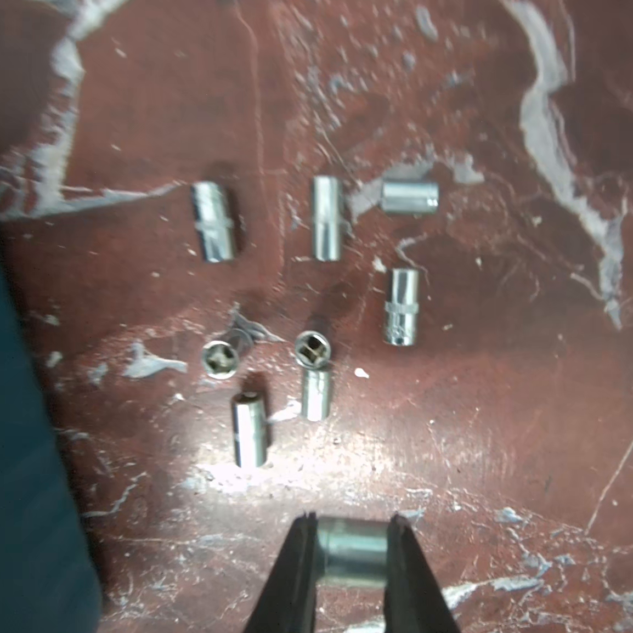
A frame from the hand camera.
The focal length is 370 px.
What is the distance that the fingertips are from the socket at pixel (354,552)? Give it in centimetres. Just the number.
0.6
